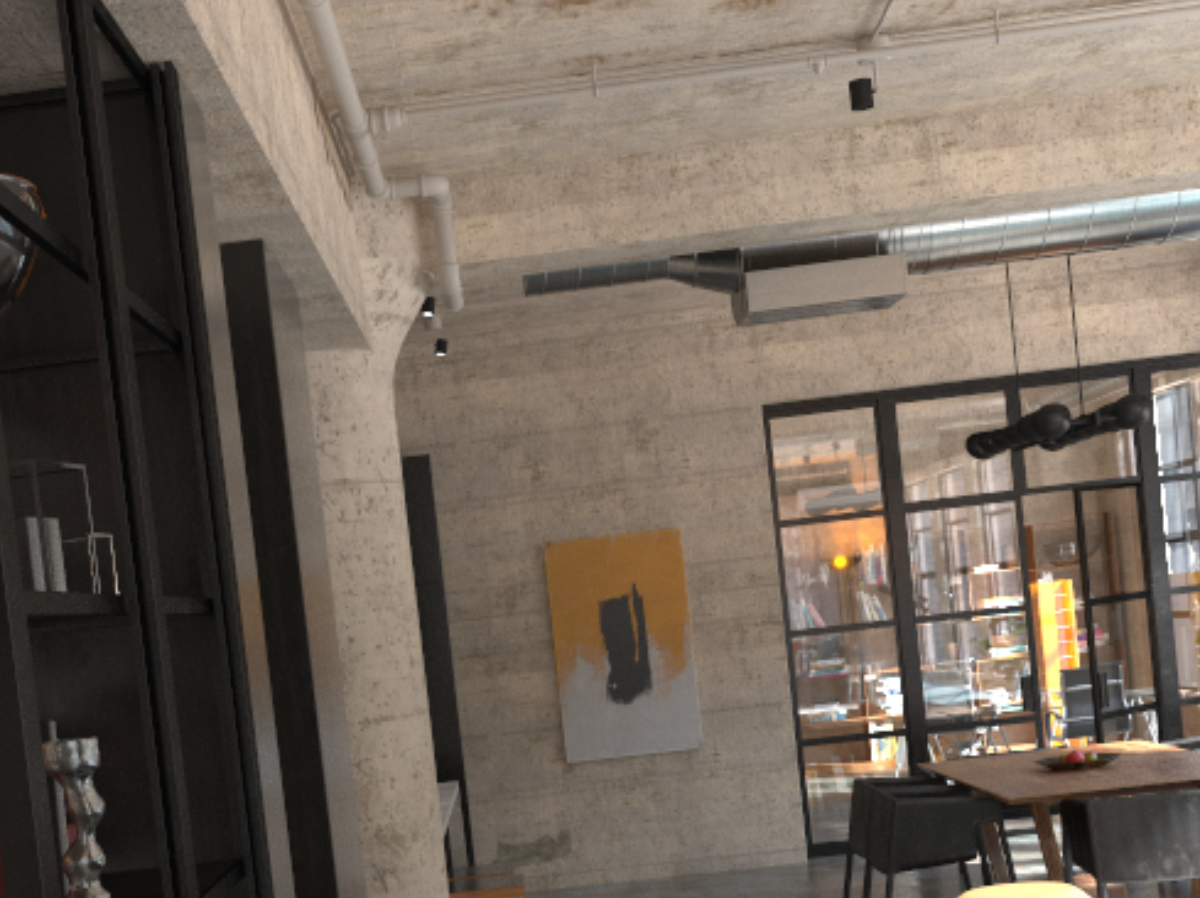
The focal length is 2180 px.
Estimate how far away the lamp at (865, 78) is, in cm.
715.9
